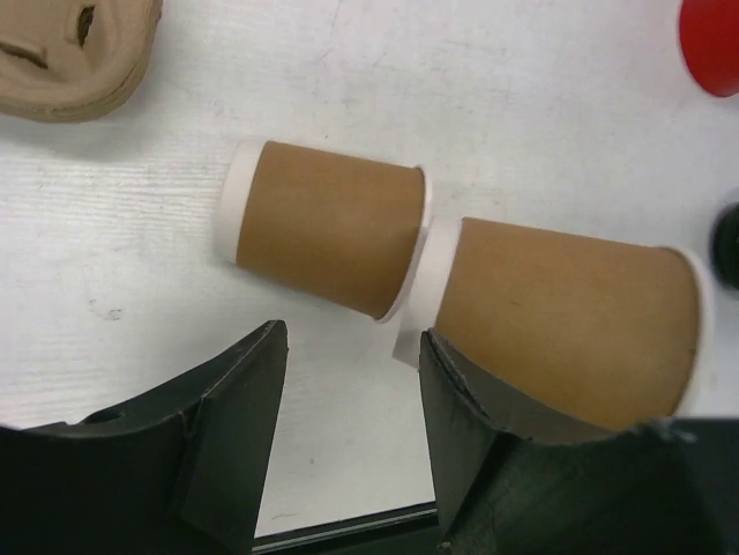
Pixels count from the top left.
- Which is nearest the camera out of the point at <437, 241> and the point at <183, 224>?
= point at <437, 241>
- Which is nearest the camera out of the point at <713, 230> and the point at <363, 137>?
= point at <363, 137>
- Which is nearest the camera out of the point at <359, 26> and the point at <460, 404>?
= point at <460, 404>
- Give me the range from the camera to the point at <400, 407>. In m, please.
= 0.30
